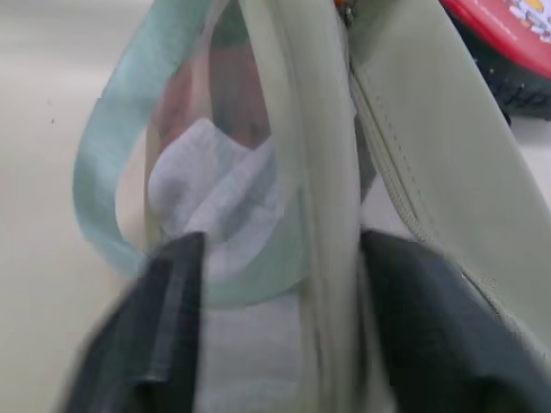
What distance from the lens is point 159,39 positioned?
0.171 metres

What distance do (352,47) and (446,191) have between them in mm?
43

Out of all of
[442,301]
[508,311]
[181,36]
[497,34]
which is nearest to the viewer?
[442,301]

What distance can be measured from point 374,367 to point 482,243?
41 millimetres

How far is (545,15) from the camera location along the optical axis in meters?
0.447

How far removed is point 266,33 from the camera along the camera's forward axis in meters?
0.103

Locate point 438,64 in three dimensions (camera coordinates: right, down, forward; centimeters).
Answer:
(4.1, -3.6, 11.7)

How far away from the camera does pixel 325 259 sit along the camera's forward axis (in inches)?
3.19

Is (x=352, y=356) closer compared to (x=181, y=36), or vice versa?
(x=352, y=356)

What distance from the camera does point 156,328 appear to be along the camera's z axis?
6.3 centimetres

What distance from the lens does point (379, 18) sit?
0.121 m

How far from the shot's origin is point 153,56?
0.173 metres

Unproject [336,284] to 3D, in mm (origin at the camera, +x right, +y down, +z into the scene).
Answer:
(11, 14, 79)

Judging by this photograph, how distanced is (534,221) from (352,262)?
48 mm

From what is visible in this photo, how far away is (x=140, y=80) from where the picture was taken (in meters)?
0.174

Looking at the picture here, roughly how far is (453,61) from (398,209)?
45mm

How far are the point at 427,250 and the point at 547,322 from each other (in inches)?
1.37

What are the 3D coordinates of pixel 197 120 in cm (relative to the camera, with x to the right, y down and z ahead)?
(-3.2, -3.5, 18.1)

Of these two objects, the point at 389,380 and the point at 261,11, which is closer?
the point at 389,380

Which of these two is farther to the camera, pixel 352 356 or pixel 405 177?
pixel 405 177

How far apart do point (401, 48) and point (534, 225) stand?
0.054 meters

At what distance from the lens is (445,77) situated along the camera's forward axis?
116mm

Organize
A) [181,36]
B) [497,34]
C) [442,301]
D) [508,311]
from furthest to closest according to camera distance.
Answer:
[497,34]
[181,36]
[508,311]
[442,301]
